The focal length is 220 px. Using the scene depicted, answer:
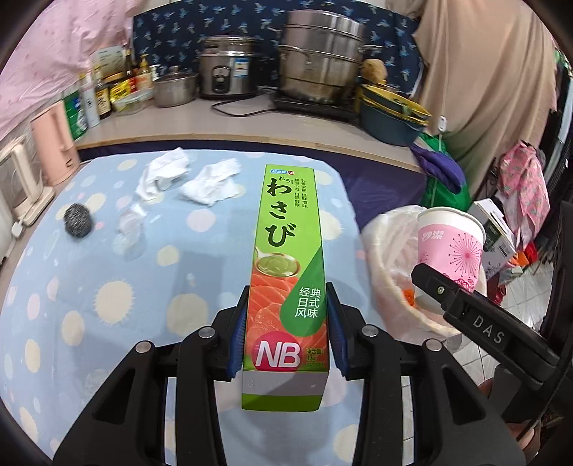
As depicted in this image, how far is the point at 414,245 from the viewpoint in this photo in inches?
16.40

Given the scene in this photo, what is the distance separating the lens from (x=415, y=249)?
16.63 inches

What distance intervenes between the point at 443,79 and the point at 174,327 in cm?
117.5

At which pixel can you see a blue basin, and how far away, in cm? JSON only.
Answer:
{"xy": [388, 118], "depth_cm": 51.1}

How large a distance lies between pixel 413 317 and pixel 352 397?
122mm

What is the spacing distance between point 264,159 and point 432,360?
0.462 metres

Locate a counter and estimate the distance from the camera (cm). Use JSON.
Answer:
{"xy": [251, 125], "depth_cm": 51.7}

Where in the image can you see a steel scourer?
[79,219]

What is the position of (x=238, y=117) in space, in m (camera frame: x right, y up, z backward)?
(-0.139, 0.330, -0.559)

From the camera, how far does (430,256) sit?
15.4cm

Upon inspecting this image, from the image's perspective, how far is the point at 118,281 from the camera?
22.5 cm

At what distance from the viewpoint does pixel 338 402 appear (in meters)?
0.178

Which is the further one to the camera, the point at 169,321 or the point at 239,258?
the point at 239,258

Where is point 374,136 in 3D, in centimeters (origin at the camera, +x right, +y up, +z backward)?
(26.7, 29.3, -59.3)

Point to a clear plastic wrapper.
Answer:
(131,229)

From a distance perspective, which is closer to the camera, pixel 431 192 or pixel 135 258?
pixel 135 258

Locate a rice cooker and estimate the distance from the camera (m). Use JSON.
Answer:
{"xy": [227, 70], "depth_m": 0.582}

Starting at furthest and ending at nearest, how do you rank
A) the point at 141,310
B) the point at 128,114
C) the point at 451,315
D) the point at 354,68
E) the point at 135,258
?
the point at 128,114, the point at 354,68, the point at 135,258, the point at 141,310, the point at 451,315

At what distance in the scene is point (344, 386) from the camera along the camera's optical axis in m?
0.191

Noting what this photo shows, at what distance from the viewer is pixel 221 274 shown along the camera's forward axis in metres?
0.263

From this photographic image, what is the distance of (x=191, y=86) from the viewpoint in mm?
620

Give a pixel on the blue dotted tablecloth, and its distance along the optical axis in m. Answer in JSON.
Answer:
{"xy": [107, 294], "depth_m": 0.207}

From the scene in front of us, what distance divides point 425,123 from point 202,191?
649 mm
